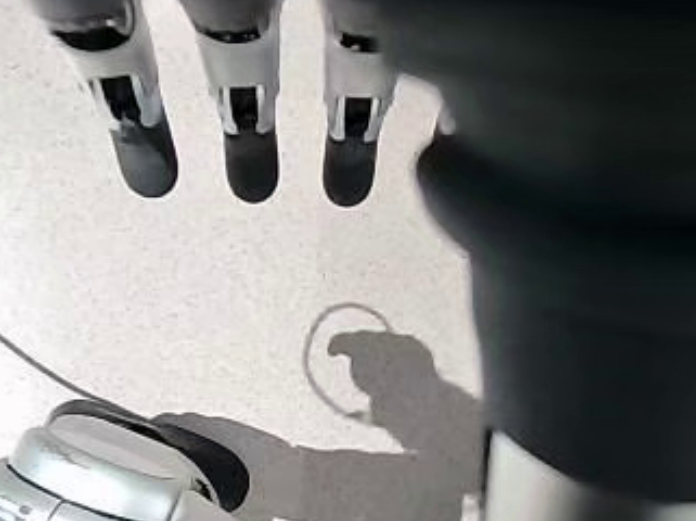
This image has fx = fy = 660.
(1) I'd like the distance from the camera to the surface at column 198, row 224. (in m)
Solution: Around 0.695 m.
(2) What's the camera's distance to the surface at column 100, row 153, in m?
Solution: That's 0.663 m.
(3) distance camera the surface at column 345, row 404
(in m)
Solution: 0.713 m or so.
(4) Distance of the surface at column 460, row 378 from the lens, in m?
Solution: It's roughly 0.767 m from the lens.
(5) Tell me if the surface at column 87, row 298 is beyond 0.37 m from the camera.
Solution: Yes
